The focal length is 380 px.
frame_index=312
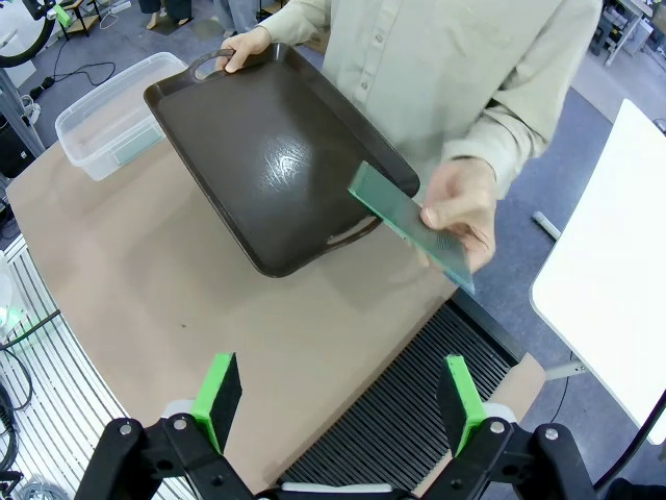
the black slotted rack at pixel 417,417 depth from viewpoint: 57.8 cm
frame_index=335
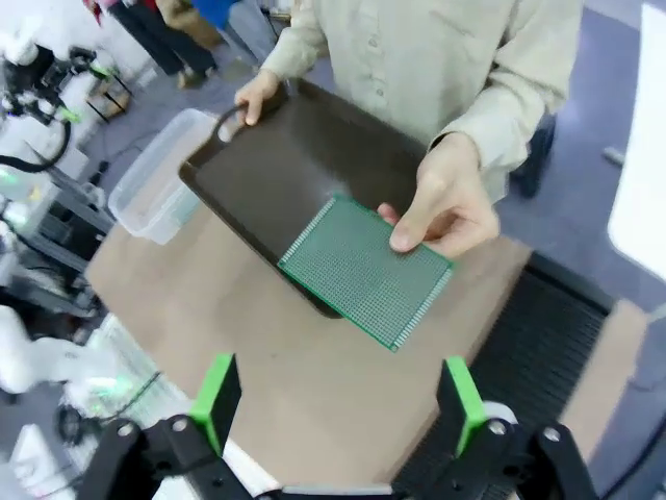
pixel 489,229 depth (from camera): 31.5 cm
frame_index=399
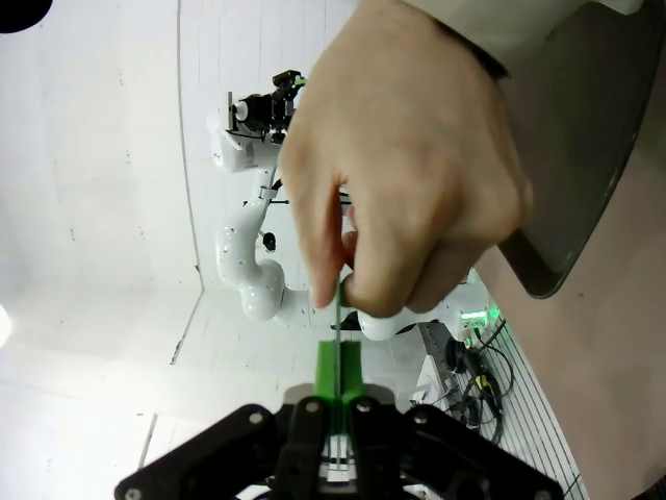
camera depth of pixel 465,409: 109.7 cm
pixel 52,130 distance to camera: 244.8 cm
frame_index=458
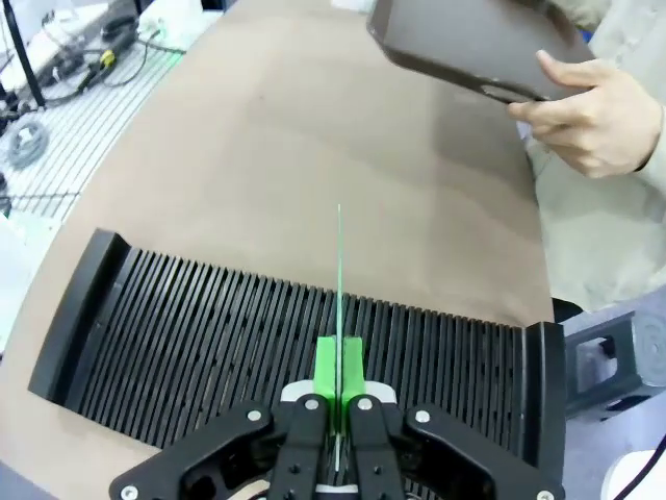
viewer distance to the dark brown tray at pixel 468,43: 34.8 cm
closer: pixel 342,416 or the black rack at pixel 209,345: pixel 342,416
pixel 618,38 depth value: 31.7 cm
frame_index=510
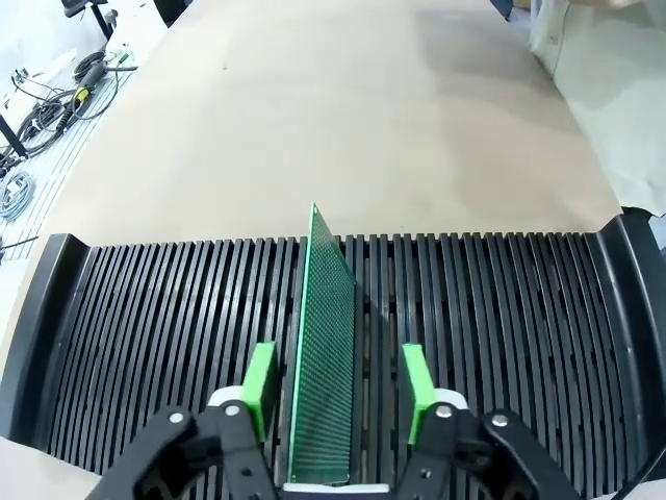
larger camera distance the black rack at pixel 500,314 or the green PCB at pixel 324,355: the black rack
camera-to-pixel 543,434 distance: 17.0 cm
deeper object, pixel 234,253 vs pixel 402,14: pixel 402,14
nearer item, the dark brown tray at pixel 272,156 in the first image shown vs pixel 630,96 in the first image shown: the dark brown tray at pixel 272,156 in the first image shown
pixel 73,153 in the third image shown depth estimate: 256.6 cm
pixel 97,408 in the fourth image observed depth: 26.6 cm
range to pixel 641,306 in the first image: 70.8 cm
